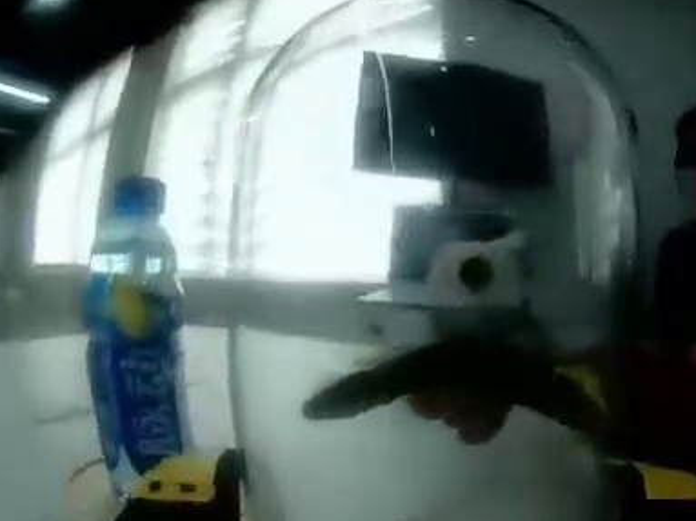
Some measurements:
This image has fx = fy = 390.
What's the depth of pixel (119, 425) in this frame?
18.5cm

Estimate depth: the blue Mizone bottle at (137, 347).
19.3cm

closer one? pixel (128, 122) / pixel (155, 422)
pixel (155, 422)

